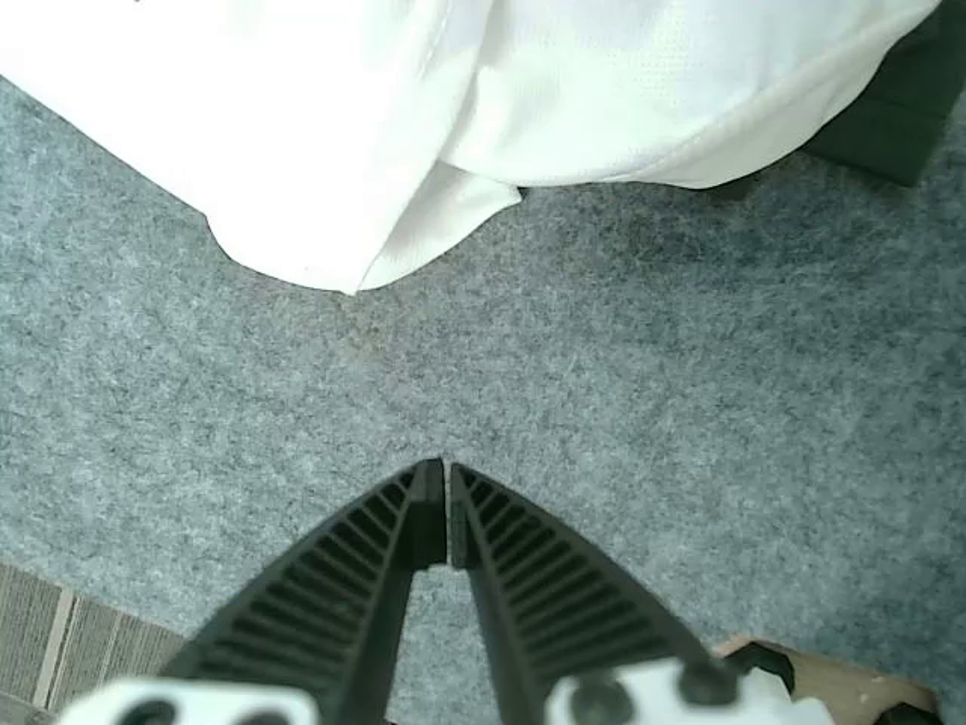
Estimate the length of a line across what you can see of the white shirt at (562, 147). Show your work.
True span: about 20.4 cm
Edges: (103, 147), (933, 147)
Span in the image = 933 - 103 = 830 px
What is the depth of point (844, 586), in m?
0.216
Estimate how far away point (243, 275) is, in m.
0.213
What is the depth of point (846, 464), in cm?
20.7
